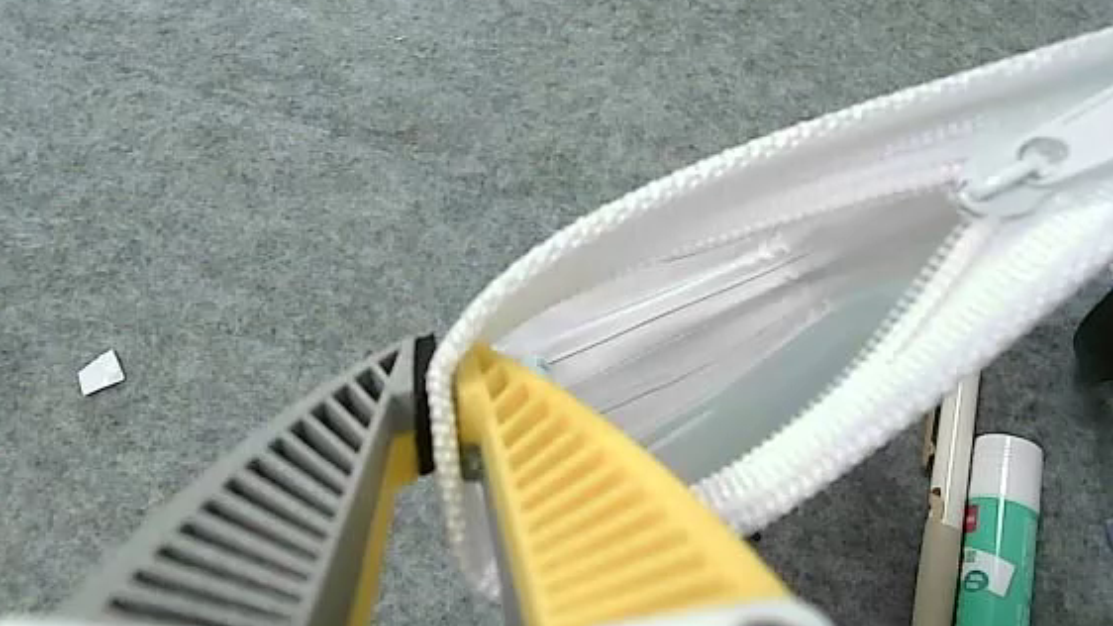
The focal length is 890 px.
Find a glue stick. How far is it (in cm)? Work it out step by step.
Position in the image: (1005, 482)
Endpoints: (961, 564), (1032, 571)
Apparent size = sqrt((1032 - 961)**2 + (571 - 564)**2) = 71 px
True size ~ 2.1 cm
Distance from the camera = focal length * true size / apparent size = 890 * 2.1 / 71 = 26.3 cm
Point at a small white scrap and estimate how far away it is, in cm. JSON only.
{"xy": [103, 373], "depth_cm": 31.8}
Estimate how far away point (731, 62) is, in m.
0.385
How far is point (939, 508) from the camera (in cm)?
29.1
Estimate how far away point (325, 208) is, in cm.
34.9
